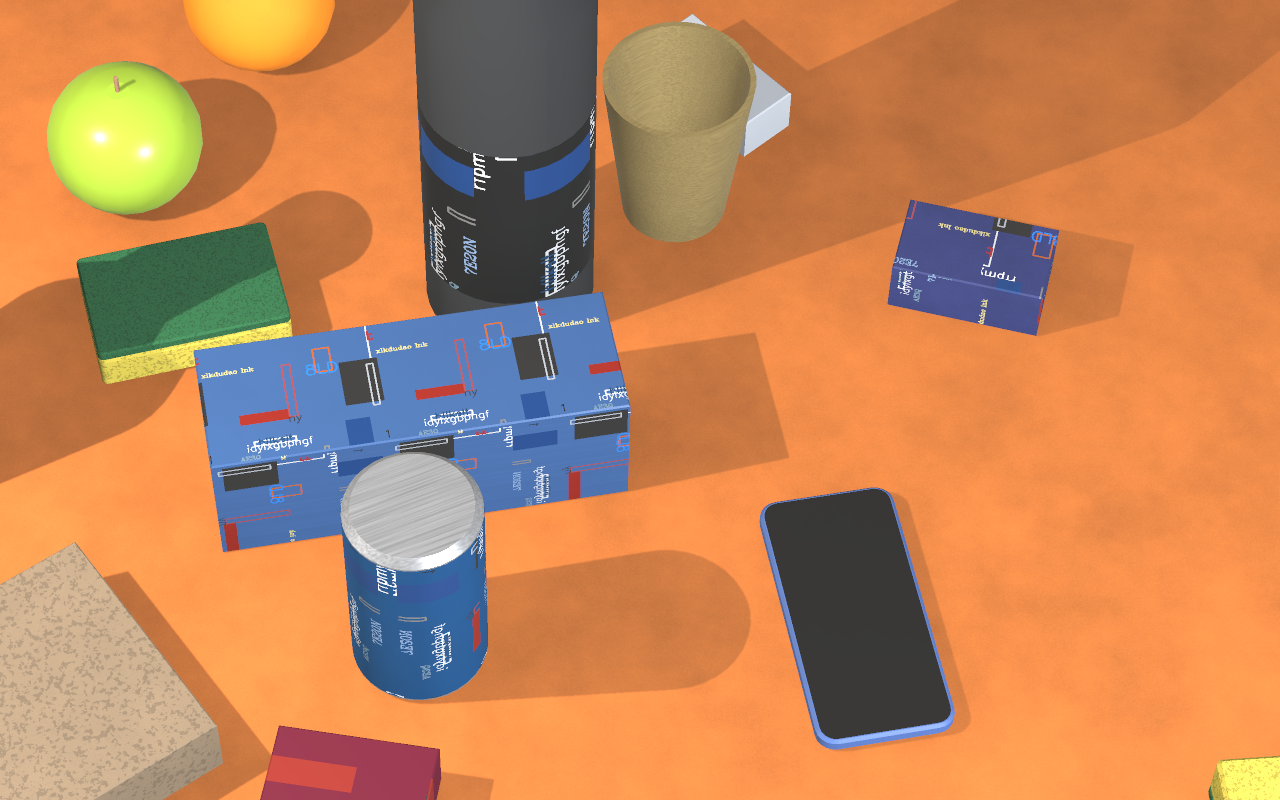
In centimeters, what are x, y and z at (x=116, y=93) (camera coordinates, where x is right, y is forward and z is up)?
(-27.2, 175.2, 15.9)

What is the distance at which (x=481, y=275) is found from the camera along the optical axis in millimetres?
1705

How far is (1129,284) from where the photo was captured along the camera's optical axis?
178.8 cm

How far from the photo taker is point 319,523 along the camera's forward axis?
1.671m

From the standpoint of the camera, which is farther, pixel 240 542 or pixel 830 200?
pixel 830 200

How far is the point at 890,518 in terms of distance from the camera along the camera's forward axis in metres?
1.686

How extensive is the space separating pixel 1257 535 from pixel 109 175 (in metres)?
0.616

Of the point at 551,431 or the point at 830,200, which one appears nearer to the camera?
the point at 551,431

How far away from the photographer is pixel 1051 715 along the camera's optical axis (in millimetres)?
1630

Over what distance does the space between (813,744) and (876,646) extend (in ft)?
0.198

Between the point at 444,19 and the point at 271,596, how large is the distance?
30.3 centimetres

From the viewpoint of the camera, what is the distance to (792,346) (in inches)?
69.24

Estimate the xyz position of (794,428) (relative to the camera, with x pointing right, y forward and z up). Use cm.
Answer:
(7.9, 172.8, -1.5)

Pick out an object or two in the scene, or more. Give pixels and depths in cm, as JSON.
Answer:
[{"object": "box", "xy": [972, 267], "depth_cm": 175.1}]

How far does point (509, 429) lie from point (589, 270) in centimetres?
14.2

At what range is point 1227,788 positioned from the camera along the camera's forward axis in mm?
1575

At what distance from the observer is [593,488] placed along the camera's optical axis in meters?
1.694
